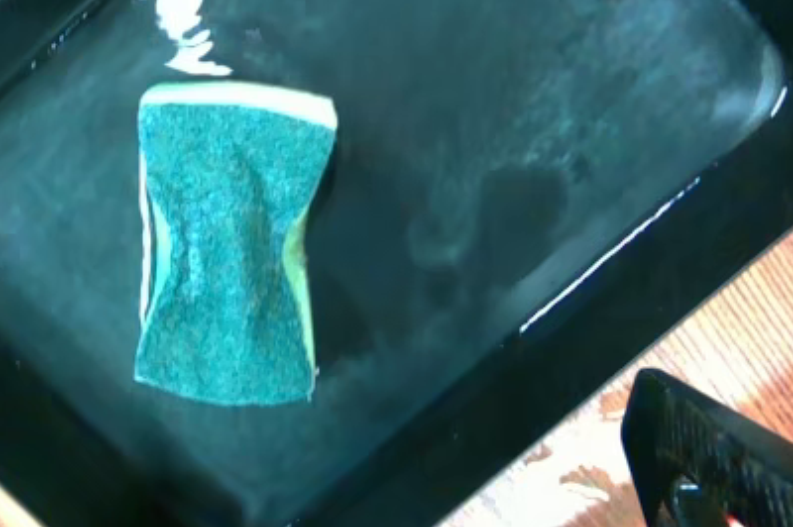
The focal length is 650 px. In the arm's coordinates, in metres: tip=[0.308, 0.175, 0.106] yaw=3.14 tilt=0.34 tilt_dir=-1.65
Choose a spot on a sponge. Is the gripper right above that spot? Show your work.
Sponge: pixel (232, 250)
Spot straight below the gripper: (295, 266)
Offset right in the image ≈ -0.017 m
Offset up in the image ≈ 0.005 m
Image right, in the arm's axes = (cos(yaw), sin(yaw)) = (cos(3.14), sin(3.14)) = (-1.000, 0.002)
Image up, in the arm's axes = (-sin(yaw), cos(yaw)) = (-0.002, -1.000)
Move = offset right × image right + offset up × image up = -0.017 × (-1.000, 0.002) + 0.005 × (-0.002, -1.000) = (0.017, -0.005) m
Target = tip + move = (0.308, 0.175) + (0.017, -0.005) = (0.325, 0.170) m
Distance to move = √(0.017² + (-0.005)²) = 0.018 m
Lined up (within 0.02 m)? 0.018 < 0.02, so yes
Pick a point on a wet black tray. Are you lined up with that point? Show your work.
Wet black tray: pixel (564, 58)
Spot straight below the gripper: (295, 266)
Offset right in the image ≈ 0.086 m
Offset up in the image ≈ 0.061 m
Image right, in the arm's axes = (cos(yaw), sin(yaw)) = (cos(3.14), sin(3.14)) = (-1.000, 0.002)
Image up, in the arm's axes = (-sin(yaw), cos(yaw)) = (-0.002, -1.000)
Move = offset right × image right + offset up × image up = 0.086 × (-1.000, 0.002) + 0.061 × (-0.002, -1.000) = (-0.086, -0.061) m
Target = tip + move = (0.308, 0.175) + (-0.086, -0.061) = (0.222, 0.114) m
Distance to move = √((-0.086)² + (-0.061)²) = 0.105 m
Lined up (within 0.02 m)? 0.105 ≥ 0.02, so no
